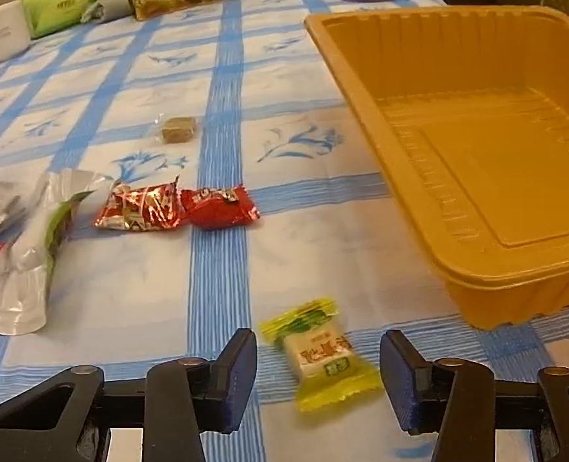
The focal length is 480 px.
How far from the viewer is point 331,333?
0.18 meters

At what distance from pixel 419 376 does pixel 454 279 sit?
0.04 m

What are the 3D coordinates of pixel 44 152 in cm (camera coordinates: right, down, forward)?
(-19.6, -6.3, 35.9)

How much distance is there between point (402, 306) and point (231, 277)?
0.260 feet

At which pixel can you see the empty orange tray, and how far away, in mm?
[565, 269], 125 mm

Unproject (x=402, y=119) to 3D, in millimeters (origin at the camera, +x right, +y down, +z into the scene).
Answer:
(82, -78, 327)

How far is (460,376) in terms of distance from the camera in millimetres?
85

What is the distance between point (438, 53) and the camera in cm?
34.1

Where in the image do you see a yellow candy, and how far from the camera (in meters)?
(322, 360), 0.172 meters

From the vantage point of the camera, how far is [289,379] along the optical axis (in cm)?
17.9

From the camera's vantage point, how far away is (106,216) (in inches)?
10.19

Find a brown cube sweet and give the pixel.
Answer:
(179, 130)

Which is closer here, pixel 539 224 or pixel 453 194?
pixel 539 224

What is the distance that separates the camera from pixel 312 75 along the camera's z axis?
1.349 feet

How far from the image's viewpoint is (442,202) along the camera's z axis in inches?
9.89

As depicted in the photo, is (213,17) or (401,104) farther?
(213,17)

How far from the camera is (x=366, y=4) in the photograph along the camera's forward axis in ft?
1.99

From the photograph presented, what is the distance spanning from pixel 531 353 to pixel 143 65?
0.47 meters

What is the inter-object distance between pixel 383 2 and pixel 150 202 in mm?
502

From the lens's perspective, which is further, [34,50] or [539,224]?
[34,50]
